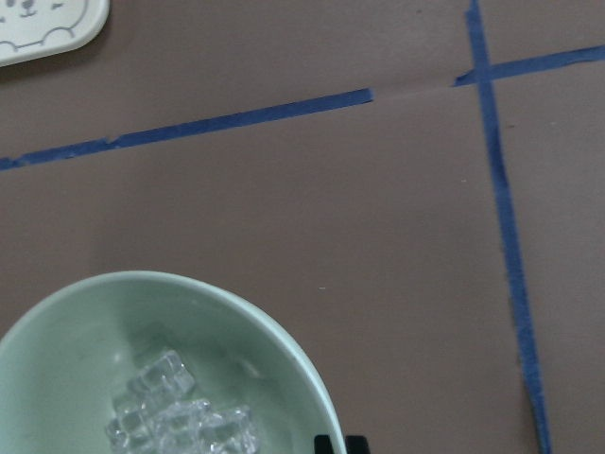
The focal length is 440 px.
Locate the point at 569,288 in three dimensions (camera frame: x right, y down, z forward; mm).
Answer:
(162, 38, 265)

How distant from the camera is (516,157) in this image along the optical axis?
27.8 cm

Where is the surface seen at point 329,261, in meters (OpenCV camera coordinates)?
(0.017, 0.024, 0.290)

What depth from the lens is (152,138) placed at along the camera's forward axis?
320mm

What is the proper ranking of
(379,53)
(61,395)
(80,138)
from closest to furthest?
1. (61,395)
2. (379,53)
3. (80,138)

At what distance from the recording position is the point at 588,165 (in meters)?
0.27

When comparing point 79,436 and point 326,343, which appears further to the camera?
point 326,343

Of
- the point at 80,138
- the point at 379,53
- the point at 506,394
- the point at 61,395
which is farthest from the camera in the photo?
the point at 80,138

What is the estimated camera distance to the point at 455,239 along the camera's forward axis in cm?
27.8

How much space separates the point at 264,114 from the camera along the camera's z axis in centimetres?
30.8

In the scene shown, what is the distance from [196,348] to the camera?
200 mm

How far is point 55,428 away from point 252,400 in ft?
0.28

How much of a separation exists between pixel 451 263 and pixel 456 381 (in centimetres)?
7.3

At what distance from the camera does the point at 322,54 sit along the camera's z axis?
306mm

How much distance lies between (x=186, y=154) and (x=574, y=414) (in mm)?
299

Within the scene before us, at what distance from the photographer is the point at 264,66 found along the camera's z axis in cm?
31.2

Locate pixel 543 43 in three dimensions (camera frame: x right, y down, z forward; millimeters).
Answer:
(155, -118, 282)

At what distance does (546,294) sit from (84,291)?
25.5 cm

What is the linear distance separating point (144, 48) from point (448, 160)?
0.777ft

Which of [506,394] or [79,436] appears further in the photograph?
[506,394]

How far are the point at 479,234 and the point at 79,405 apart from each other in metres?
0.24

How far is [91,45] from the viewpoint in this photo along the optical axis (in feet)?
1.10

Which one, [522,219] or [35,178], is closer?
[522,219]
